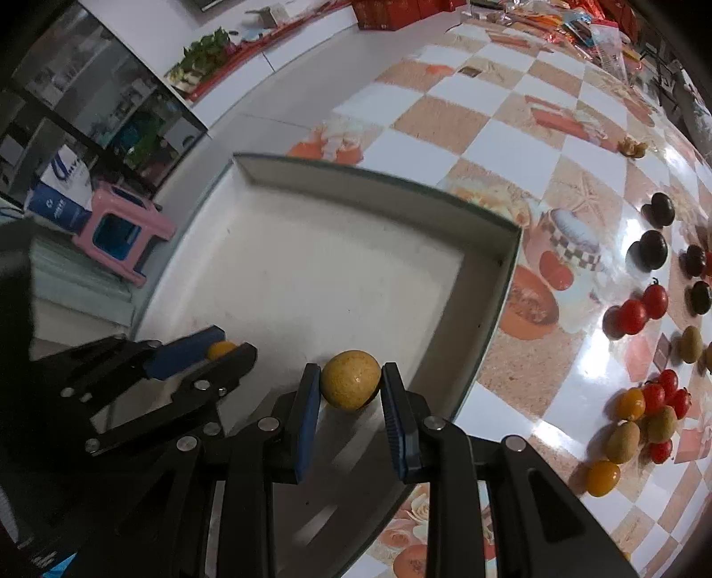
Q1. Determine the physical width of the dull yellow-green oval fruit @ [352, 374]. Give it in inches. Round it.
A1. 1

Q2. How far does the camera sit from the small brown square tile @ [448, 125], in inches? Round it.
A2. 7

